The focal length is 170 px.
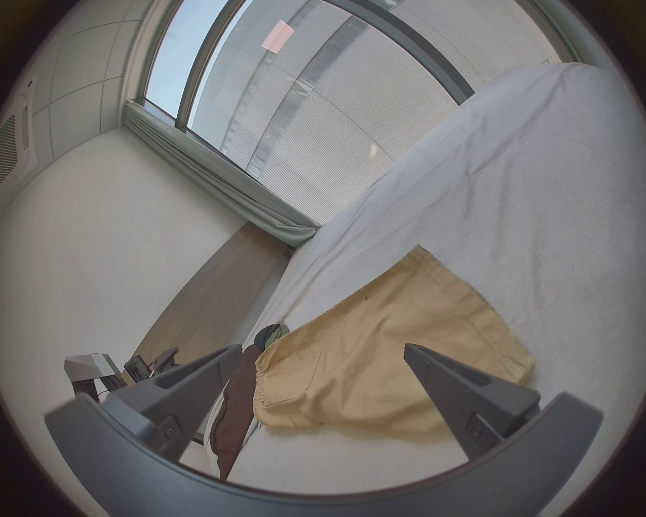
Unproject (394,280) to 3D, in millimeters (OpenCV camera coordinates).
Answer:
(125, 37, 289)

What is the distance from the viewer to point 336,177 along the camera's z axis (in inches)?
43.67

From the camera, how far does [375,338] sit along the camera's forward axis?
0.230m

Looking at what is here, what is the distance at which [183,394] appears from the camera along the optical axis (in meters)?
0.041

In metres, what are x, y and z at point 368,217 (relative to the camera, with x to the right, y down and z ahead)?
(0.171, -0.154, 0.622)

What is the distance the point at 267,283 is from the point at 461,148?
1262 mm

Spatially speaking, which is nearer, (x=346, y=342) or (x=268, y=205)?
(x=346, y=342)

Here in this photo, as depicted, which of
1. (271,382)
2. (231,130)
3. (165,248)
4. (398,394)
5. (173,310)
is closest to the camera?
(398,394)

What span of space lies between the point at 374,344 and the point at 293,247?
1322mm

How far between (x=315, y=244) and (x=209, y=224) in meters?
0.840

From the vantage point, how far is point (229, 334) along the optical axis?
0.883 m

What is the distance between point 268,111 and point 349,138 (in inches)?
22.80

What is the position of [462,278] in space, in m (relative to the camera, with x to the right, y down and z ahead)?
(0.182, 0.024, 0.188)

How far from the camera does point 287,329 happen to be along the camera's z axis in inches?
21.66

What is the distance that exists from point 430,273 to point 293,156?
3.875ft

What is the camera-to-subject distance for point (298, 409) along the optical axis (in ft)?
0.740

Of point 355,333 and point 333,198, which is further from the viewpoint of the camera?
point 333,198

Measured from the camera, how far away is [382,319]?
24.3 centimetres

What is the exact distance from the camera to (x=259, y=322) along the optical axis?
0.881 metres

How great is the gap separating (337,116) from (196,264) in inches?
50.25

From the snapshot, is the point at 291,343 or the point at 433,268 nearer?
the point at 433,268

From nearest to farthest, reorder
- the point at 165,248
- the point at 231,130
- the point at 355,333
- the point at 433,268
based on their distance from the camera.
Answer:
the point at 433,268 → the point at 355,333 → the point at 165,248 → the point at 231,130

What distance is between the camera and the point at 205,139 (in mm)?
1127
